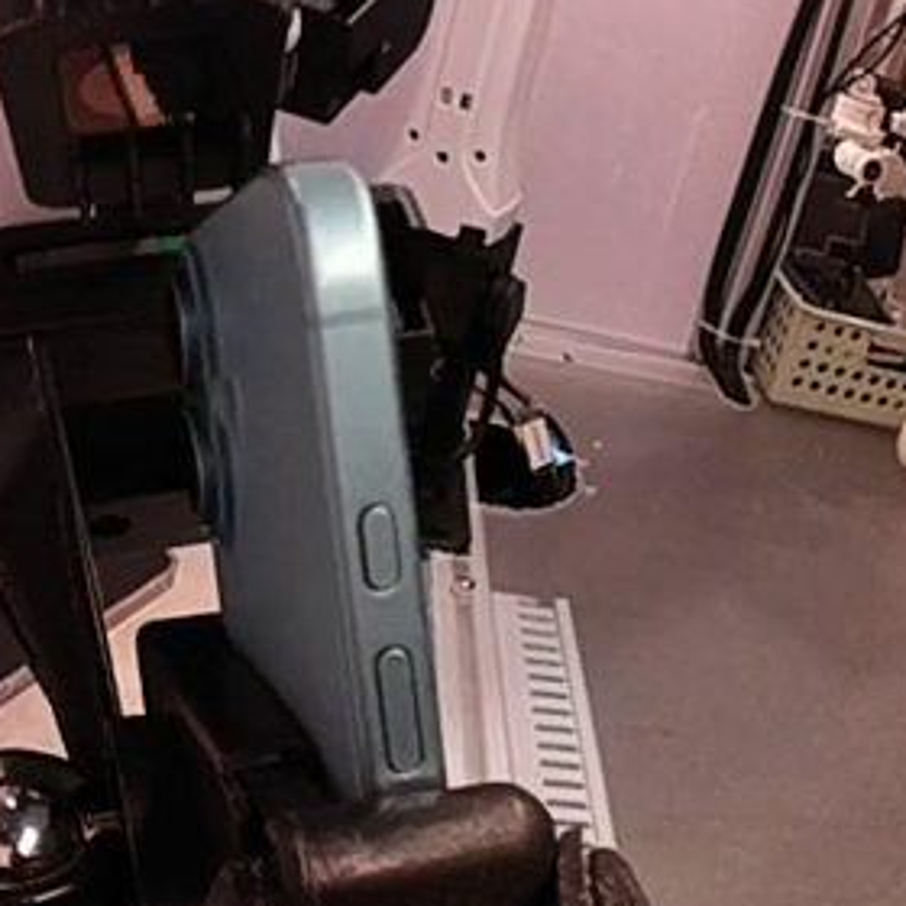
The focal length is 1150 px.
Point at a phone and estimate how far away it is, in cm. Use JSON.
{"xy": [286, 286], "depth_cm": 8.6}
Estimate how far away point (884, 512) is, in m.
0.704
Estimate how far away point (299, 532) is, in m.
0.088
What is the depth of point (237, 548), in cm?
9.9
